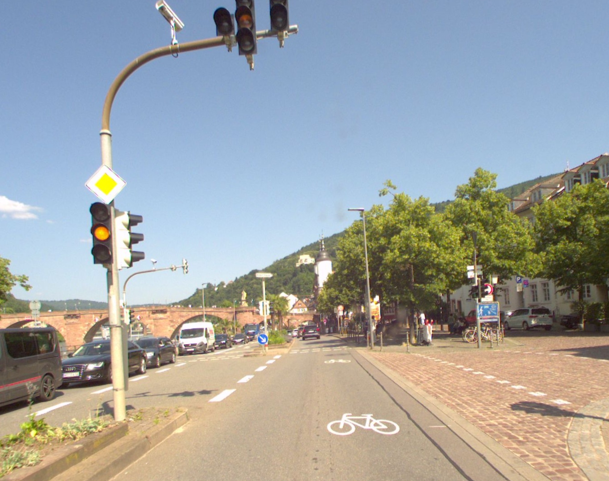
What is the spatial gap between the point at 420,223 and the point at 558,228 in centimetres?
1142

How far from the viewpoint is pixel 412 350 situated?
19.8 meters

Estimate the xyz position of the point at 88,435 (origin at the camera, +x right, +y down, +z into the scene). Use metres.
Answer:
(-2.46, 2.19, 4.75)

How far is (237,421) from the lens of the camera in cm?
648

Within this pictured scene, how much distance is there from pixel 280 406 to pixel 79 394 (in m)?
7.69

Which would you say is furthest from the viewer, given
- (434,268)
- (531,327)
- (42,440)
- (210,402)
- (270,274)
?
(531,327)

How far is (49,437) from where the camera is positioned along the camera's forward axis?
5039 mm

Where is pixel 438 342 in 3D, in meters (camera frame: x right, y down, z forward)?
(7.50, 5.60, 23.75)

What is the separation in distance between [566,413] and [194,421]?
5.61 meters

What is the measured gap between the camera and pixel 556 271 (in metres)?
27.0

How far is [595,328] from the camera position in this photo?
85.5 feet

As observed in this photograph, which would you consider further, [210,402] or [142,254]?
[210,402]

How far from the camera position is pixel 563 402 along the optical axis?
22.1ft

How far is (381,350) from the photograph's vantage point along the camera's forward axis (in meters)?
20.2

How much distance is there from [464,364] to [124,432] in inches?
401

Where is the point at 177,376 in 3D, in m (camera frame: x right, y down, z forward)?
(-4.55, 4.79, 15.22)

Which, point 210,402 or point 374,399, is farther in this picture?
point 210,402

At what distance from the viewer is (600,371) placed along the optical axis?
9800 millimetres

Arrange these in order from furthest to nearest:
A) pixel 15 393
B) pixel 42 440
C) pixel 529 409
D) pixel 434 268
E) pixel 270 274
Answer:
pixel 270 274 → pixel 434 268 → pixel 15 393 → pixel 529 409 → pixel 42 440

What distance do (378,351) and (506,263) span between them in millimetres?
9916

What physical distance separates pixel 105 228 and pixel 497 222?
24.5 m

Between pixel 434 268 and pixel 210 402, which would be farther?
pixel 434 268

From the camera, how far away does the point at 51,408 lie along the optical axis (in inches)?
378
